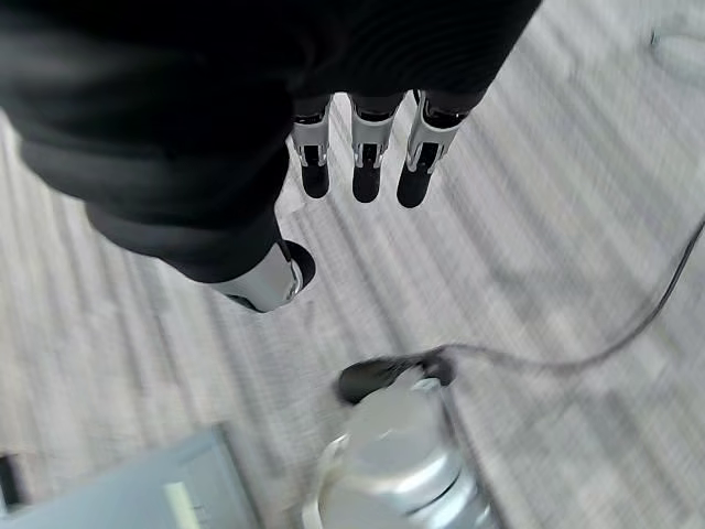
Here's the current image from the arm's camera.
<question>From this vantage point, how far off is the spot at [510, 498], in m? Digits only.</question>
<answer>0.454</answer>
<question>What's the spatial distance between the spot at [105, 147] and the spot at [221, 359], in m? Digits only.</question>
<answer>0.592</answer>
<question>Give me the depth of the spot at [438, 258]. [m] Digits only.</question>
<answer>0.528</answer>
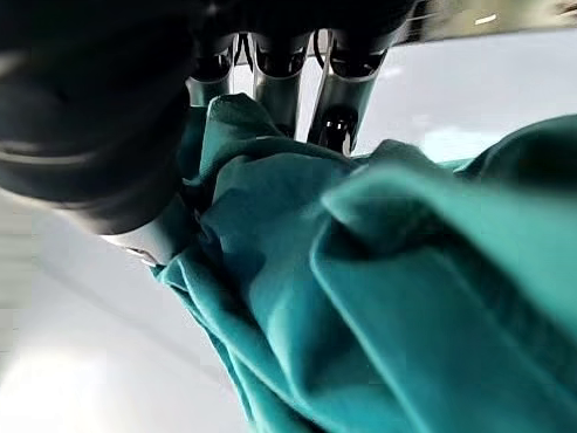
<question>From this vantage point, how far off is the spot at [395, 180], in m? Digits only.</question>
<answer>0.068</answer>
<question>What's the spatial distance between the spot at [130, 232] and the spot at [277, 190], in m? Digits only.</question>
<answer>0.036</answer>
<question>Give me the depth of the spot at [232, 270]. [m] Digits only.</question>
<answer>0.084</answer>
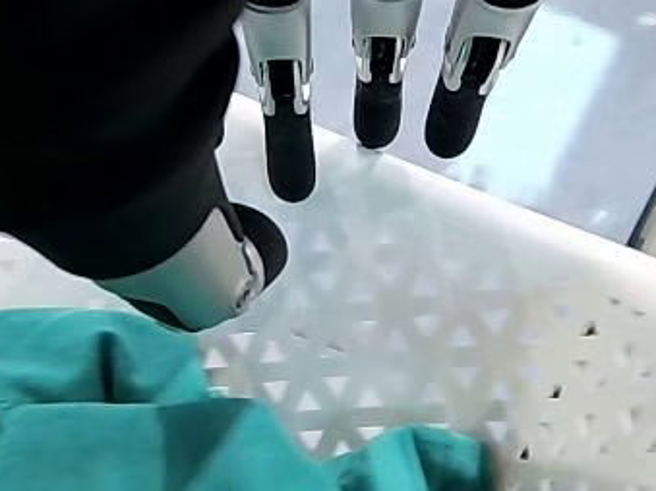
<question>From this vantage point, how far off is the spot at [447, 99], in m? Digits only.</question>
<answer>0.152</answer>
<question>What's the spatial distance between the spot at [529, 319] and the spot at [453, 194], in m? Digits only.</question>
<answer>0.053</answer>
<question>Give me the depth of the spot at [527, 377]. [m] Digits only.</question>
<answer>0.149</answer>
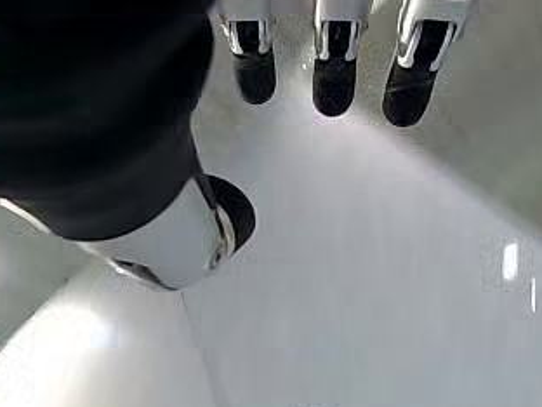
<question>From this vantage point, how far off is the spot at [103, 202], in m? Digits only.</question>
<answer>0.075</answer>
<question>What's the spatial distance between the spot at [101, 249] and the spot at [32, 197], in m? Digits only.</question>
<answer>0.022</answer>
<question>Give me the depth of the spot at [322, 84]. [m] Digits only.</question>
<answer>0.190</answer>
